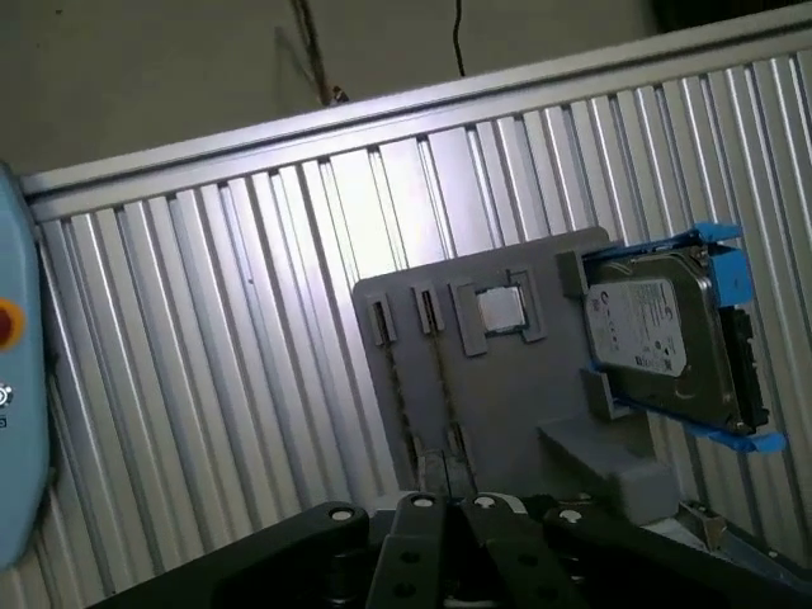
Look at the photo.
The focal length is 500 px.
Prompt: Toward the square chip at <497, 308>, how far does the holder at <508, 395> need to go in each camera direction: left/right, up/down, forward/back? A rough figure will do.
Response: left: 0.01 m, up: 0.07 m, back: 0.01 m

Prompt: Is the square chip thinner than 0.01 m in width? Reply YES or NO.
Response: NO

